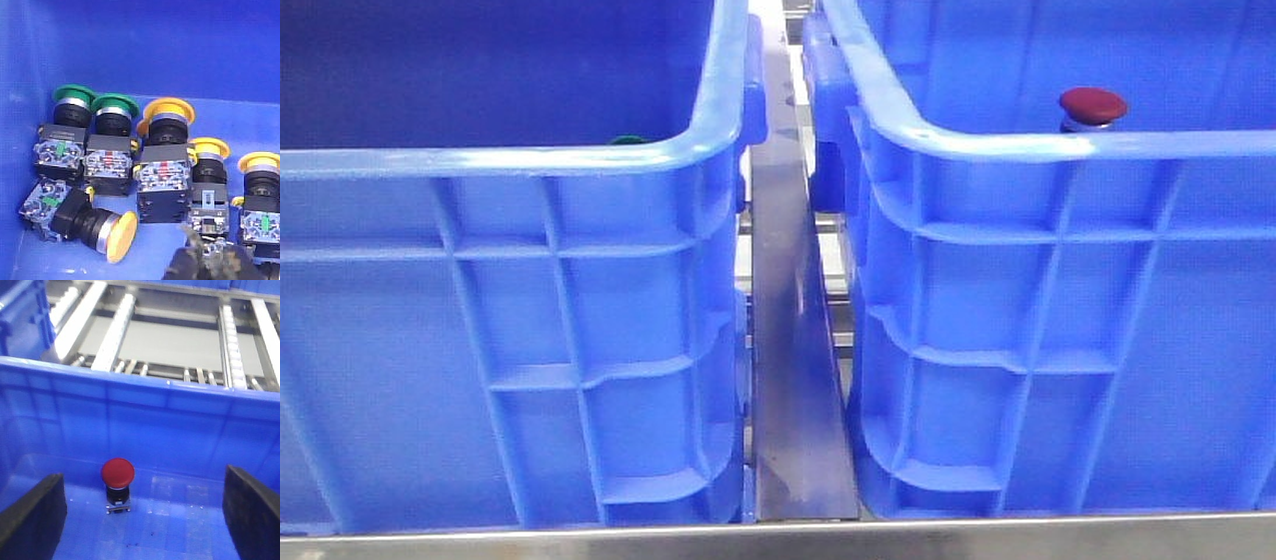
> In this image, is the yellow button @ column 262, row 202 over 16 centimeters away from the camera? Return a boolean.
True
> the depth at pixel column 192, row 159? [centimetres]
38.4 centimeters
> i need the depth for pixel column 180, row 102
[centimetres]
39.6 centimeters
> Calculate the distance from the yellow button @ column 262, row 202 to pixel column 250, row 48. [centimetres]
12.3 centimeters
